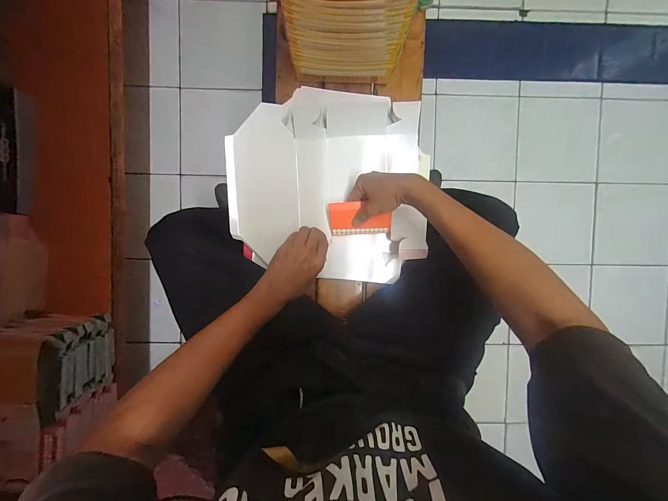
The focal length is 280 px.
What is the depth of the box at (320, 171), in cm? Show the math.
Opposite edges: (226, 176), (428, 176)
Real size ≈ 37.0 cm
Apparent size = 428 − 226 = 202 px
Depth = focal length × real size / apparent size = 280 × 37.0 / 202 = 51.3 cm
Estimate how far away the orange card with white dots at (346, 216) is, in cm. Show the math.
Opposite edges: (328, 219), (392, 216)
Real size ≈ 11.4 cm
Apparent size = √((392 − 328)² + (219 − 216)²) = 64 px
Depth = focal length × real size / apparent size = 280 × 11.4 / 64 = 49.9 cm
